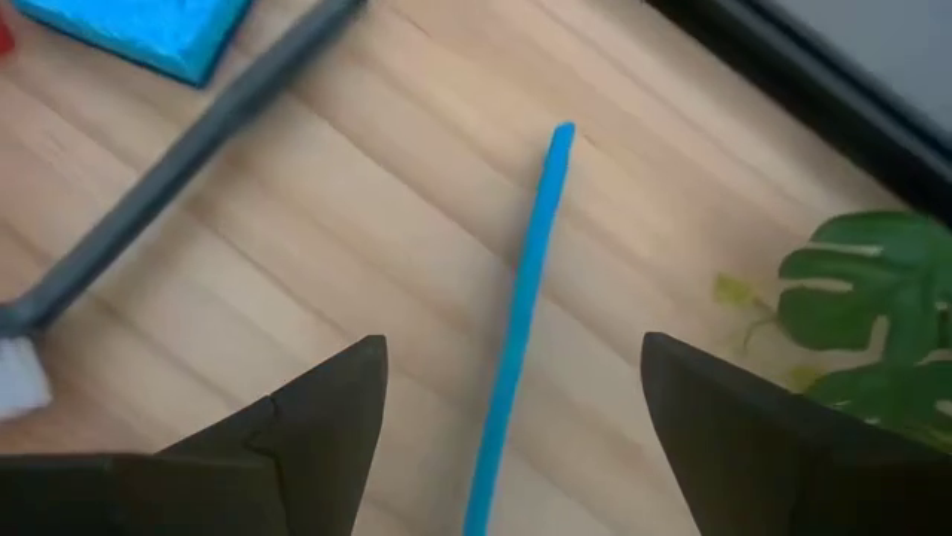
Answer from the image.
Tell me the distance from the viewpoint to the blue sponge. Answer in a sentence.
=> In this image, the depth of the blue sponge is roughly 155 mm.
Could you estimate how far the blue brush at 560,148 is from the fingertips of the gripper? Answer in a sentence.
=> The distance from the fingertips to the blue brush at 560,148 is 92 mm.
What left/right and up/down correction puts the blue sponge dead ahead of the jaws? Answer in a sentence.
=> Getting the TCP in line with the blue sponge takes 109 mm left and 73 mm up.
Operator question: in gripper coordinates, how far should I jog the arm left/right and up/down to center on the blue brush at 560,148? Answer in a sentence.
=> The in-plane displacement from the gripper axis to the blue brush at 560,148 amounts to 21 mm right and 36 mm up.
